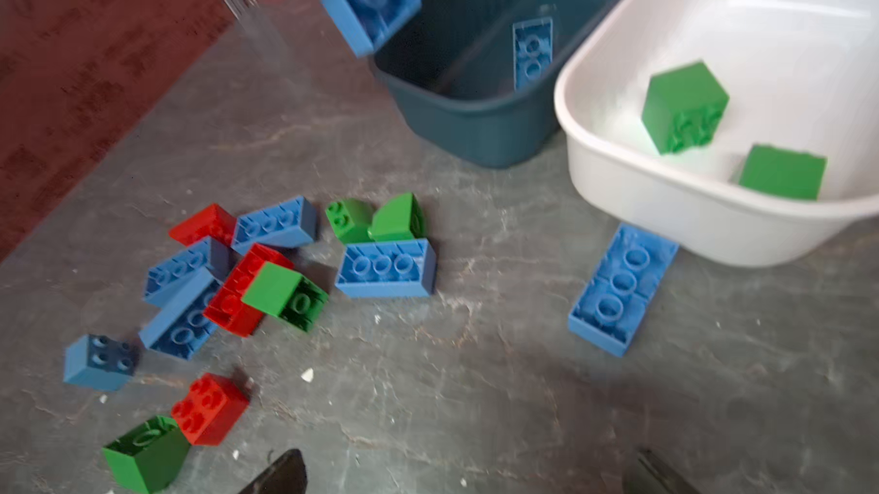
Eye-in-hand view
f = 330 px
<question>If the camera had to face away from the oblong blue lego seen at <283, 225>, which way would it rotate, right or left?</question>
<answer>right</answer>
<question>Should someone who says the oblong blue lego seen at <283, 225> appears left of the gripper in the wrist camera view be corrected?</question>
<answer>no</answer>
